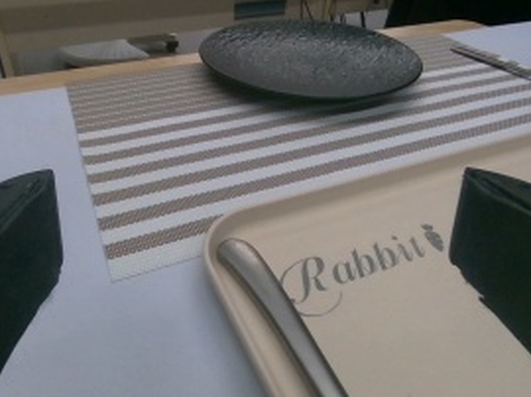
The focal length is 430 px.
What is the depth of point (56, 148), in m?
0.30
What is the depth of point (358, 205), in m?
0.25
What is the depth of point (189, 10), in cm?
144.8
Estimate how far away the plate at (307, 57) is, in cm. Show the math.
Real span ≈ 20.1 cm
Opposite edges: (203, 58), (419, 58)
Span in the image = 419 - 203 = 216 px
Depth = focal length · real span / span in the image = 430 · 20.1 / 216 = 40.0 cm
